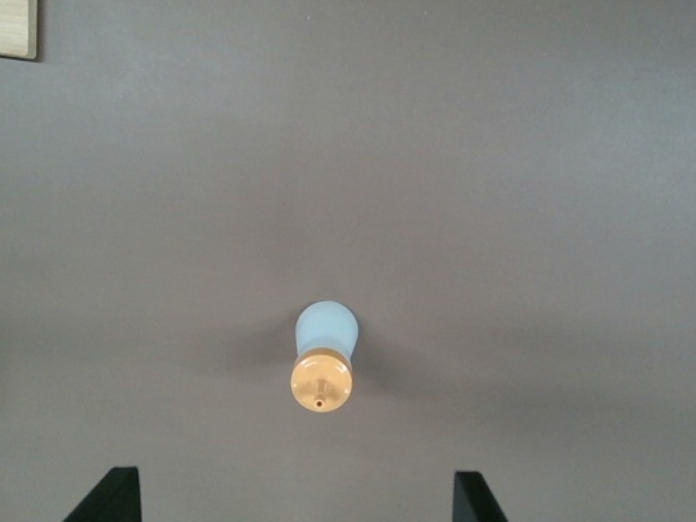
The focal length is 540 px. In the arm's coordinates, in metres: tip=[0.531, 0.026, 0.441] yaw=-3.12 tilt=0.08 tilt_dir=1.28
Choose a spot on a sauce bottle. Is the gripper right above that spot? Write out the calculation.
Sauce bottle: at (323, 354)
Where the gripper would land: (332, 266)
Gap right in the picture ~ -0.004 m
Gap up in the picture ~ -0.055 m
Picture right, in the arm's axes = (cos(yaw), sin(yaw)) = (cos(-3.12), sin(-3.12)) = (-1.000, -0.022)
Picture up, in the arm's axes = (-sin(yaw), cos(yaw)) = (0.022, -1.000)
Move = gap right * picture right + gap up * picture up = -0.004 * (-1.000, -0.022) + (-0.055) * (0.022, -1.000) = (0.003, 0.055) m
New position = tip + move = (0.531, 0.026) + (0.003, 0.055) = (0.534, 0.081) m
Distance to move = sqrt(0.003**2 + 0.055**2) = 0.055 m
Lined up (within 0.02 m)? 0.055 >= 0.02, so no
